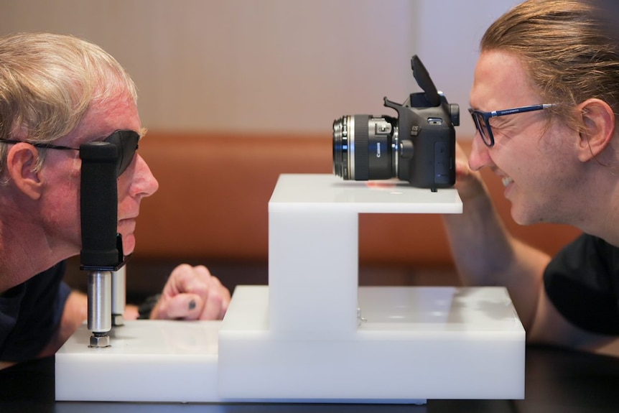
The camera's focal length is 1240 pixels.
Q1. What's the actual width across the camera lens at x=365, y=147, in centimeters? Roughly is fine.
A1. Close to 8 centimeters.

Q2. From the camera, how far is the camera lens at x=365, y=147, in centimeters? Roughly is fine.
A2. It's about 142 centimeters away.

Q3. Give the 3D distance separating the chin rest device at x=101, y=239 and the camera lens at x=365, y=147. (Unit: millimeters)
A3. My estimate is 324 millimeters.

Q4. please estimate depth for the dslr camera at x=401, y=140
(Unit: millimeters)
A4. It's 1432 millimeters away.

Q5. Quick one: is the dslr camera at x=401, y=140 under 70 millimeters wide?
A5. No.

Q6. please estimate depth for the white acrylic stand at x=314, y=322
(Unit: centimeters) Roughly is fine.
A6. I'd say 128 centimeters.

